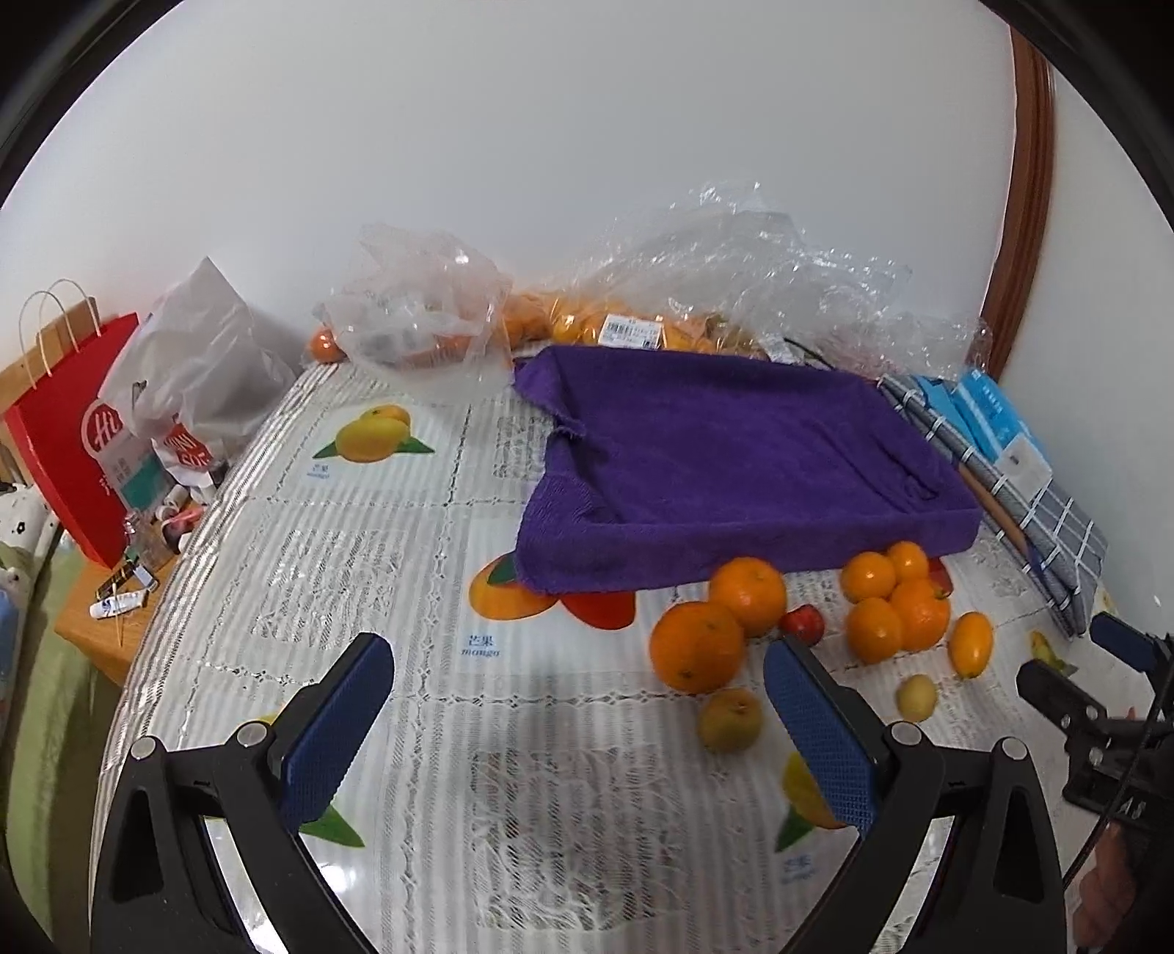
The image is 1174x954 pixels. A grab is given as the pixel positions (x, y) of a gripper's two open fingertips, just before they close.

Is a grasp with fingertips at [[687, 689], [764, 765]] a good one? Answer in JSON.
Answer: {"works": false, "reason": "blocked"}

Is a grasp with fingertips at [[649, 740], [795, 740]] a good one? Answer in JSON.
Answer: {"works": true}

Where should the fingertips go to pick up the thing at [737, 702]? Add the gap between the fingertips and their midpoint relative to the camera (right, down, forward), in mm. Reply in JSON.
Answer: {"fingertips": [[655, 735], [789, 724]], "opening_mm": 62, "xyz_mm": [61, 93, 166]}

